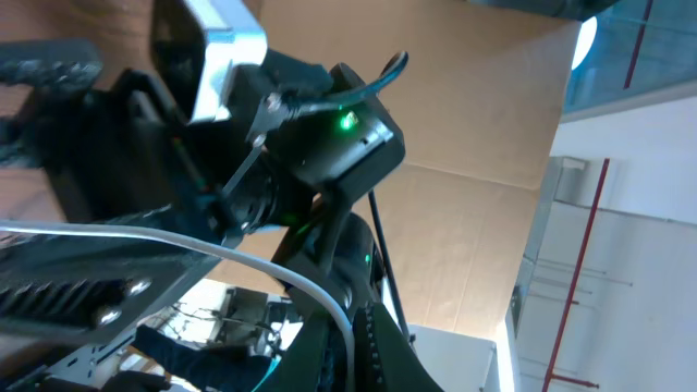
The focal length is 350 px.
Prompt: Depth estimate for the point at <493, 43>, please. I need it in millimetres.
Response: Around 855 millimetres

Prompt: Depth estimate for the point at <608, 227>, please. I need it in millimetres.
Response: Around 3027 millimetres

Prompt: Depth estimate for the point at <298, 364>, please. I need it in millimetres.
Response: Around 62 millimetres

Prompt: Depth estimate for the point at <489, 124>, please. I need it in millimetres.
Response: Around 874 millimetres

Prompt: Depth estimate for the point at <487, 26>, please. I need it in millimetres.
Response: Around 853 millimetres

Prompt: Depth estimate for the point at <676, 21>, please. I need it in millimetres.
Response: Around 2977 millimetres

